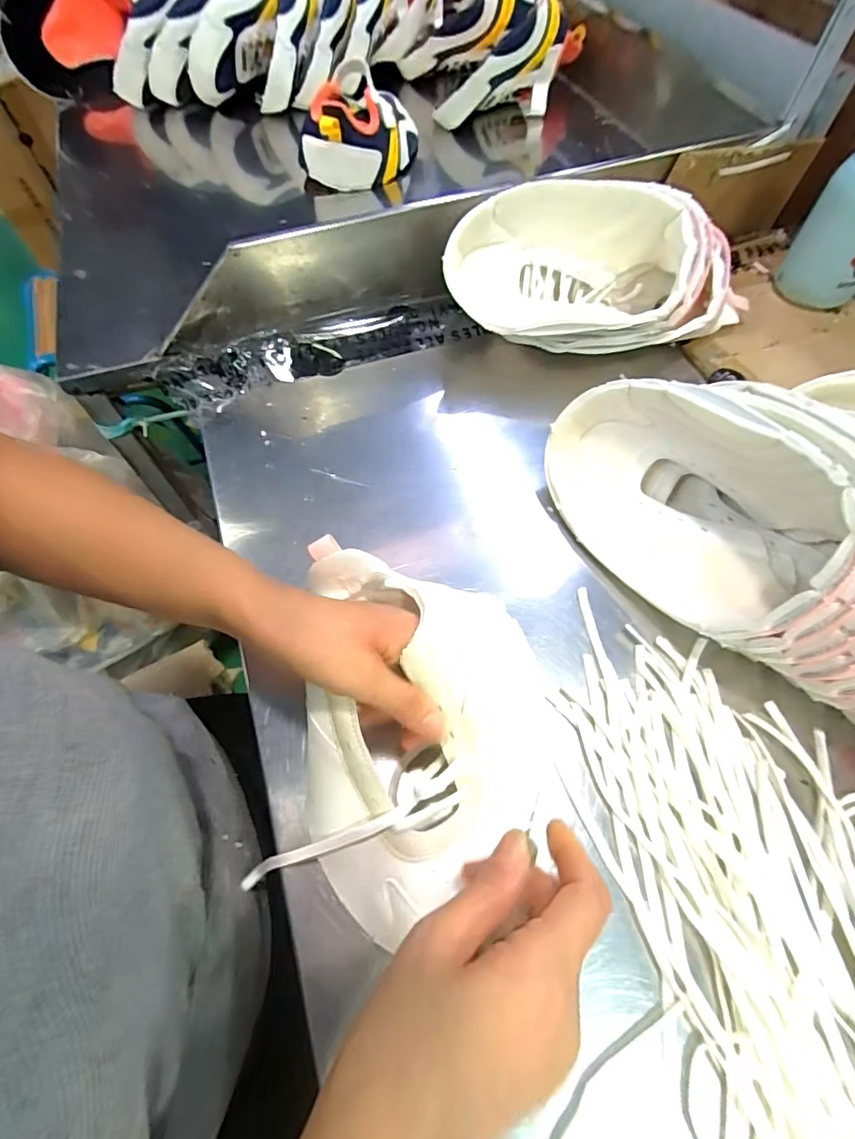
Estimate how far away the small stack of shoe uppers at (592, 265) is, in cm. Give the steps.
Edge pixels: (442, 265), (730, 265)
True span ≈ 28.1 cm
Span in the image = 730 - 442 = 288 px
Focal length ≈ 500 px
Distance = focal length · true span / span in the image = 500 · 28.1 / 288 = 48.8 cm
